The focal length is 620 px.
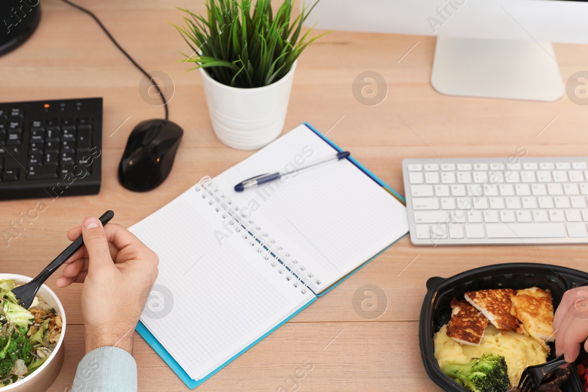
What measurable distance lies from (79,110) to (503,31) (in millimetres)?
681

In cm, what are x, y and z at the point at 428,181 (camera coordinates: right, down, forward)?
(20, -2, 93)

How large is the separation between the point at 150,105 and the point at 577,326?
71 cm

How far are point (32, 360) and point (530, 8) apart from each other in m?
0.86

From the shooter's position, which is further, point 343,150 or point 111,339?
point 343,150

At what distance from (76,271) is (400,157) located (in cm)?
52

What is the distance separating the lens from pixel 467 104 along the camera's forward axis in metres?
1.06

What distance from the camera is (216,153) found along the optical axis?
0.98 metres

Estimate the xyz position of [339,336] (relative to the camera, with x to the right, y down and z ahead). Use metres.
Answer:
(0.06, 0.18, 0.80)

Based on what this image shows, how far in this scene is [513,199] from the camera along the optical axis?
0.92 m

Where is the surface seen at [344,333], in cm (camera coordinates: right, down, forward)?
(6, 18, 80)

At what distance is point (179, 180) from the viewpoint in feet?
3.08

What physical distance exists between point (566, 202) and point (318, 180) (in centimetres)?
36

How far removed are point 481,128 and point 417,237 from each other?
0.26 meters

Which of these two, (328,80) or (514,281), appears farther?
(328,80)

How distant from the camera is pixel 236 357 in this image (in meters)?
0.77

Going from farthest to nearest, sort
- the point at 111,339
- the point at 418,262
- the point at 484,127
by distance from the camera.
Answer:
the point at 484,127 → the point at 418,262 → the point at 111,339

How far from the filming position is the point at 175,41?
1119 mm

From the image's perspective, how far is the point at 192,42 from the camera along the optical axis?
1.08m

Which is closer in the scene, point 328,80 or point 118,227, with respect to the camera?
point 118,227

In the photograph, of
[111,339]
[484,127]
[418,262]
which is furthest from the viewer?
[484,127]

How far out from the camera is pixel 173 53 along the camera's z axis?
1.10 metres

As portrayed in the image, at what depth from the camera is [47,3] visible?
116 centimetres
